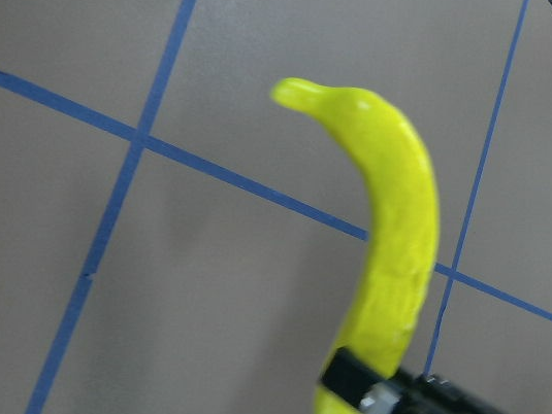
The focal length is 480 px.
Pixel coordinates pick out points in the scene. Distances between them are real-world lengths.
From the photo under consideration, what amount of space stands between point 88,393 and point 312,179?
24.9 centimetres

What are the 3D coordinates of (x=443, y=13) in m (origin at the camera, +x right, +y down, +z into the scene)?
(0.184, -0.213, 0.525)

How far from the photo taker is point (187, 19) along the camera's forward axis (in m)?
0.364

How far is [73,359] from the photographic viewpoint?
33.3 centimetres

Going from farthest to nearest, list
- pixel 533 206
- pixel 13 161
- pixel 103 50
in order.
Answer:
pixel 533 206 → pixel 103 50 → pixel 13 161

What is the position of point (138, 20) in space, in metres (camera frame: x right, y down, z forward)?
(-0.098, -0.134, 0.344)

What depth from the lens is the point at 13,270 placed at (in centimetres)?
31.0

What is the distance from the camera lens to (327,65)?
1.445ft

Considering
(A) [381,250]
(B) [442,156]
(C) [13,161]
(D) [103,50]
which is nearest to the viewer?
(A) [381,250]

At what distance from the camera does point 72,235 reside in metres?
0.328

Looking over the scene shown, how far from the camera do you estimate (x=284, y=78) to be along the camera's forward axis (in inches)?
16.34

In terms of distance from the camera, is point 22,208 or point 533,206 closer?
point 22,208

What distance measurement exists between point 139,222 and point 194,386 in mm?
141

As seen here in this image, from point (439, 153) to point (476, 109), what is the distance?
0.086 metres

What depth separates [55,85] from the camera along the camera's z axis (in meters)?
0.317

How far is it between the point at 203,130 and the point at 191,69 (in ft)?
0.153

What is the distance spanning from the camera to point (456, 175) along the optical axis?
0.555 m

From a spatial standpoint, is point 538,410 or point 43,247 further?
point 538,410

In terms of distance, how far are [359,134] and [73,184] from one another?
0.202 meters

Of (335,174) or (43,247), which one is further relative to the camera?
(335,174)

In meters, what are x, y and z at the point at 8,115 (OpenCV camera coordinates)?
(-0.168, -0.057, 0.304)

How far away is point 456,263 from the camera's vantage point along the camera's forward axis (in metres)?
0.565

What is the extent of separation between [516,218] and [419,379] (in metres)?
0.486
